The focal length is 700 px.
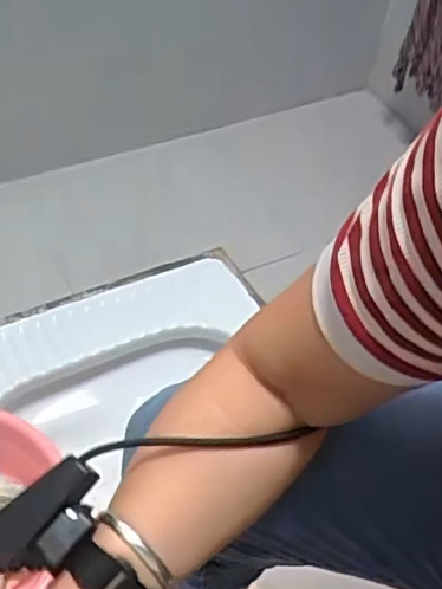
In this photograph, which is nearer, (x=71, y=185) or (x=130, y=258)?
(x=71, y=185)

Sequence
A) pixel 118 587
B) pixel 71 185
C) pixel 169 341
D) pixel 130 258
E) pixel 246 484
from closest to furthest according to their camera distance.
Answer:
pixel 118 587
pixel 246 484
pixel 169 341
pixel 71 185
pixel 130 258

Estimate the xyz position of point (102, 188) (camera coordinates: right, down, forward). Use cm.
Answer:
(-22.6, -19.6, 135.9)

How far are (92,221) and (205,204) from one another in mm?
261

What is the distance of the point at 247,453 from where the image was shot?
14.70 inches

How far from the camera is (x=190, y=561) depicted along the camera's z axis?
35.8cm

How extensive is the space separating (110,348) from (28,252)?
1.133ft

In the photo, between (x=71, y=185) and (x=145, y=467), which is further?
(x=71, y=185)

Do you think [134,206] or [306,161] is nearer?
[134,206]

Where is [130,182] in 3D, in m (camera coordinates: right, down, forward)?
(-0.176, -0.211, 1.392)

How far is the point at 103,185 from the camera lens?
136.0 cm

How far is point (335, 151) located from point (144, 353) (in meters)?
0.773

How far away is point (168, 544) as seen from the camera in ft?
1.165

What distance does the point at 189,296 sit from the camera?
113.2 cm

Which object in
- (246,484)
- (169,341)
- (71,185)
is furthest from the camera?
(71,185)

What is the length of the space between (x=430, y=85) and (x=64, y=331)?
0.795 metres

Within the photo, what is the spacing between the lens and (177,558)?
0.355 metres

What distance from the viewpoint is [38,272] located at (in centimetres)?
134.4

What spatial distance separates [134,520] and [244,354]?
110mm

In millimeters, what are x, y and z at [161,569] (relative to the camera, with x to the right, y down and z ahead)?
(-31, 145, 355)

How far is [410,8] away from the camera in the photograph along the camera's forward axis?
1.645 meters

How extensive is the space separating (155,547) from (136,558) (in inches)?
0.48

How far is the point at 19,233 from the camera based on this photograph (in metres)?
1.289
